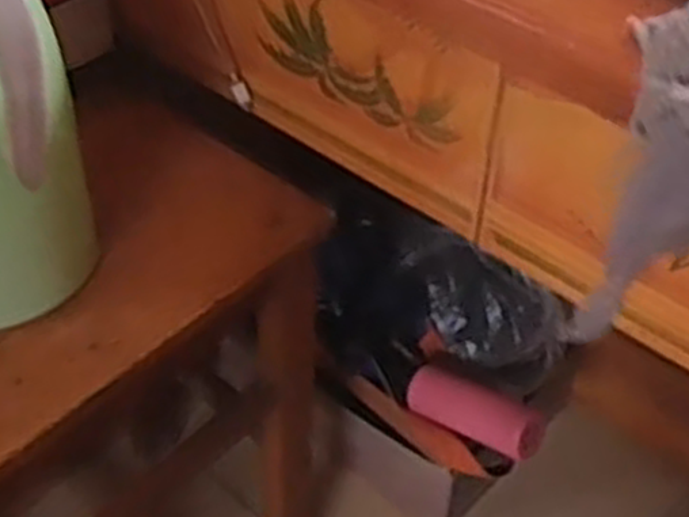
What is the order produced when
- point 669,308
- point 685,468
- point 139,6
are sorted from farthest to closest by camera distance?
1. point 685,468
2. point 139,6
3. point 669,308

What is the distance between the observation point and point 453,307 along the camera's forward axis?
101.7 cm

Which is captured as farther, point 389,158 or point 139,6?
point 139,6

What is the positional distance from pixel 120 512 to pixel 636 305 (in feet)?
2.006

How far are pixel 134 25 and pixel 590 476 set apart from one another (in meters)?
0.672

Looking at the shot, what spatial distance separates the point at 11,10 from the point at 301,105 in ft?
0.875

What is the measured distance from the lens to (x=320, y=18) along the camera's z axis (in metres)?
0.649

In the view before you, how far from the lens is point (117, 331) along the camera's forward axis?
0.636 m

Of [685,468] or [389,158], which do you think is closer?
[389,158]

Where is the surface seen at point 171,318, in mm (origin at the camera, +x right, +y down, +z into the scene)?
(-108, 37, 649)

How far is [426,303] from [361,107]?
397mm

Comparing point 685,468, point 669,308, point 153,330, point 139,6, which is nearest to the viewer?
point 669,308

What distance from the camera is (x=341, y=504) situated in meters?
1.049

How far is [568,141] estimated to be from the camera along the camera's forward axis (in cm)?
56.4

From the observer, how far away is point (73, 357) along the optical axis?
616mm

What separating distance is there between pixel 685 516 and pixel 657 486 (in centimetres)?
4.1

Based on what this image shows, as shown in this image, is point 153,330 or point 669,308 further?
point 153,330

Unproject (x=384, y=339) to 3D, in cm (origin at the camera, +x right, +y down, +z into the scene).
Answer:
(3.9, 7.9, 102.6)

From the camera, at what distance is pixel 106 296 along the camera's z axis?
648 mm

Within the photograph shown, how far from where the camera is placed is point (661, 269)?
1.834 feet

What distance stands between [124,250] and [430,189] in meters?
0.201

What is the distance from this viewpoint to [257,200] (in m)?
0.711

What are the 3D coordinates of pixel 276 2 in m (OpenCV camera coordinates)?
(-0.045, -0.168, 0.671)
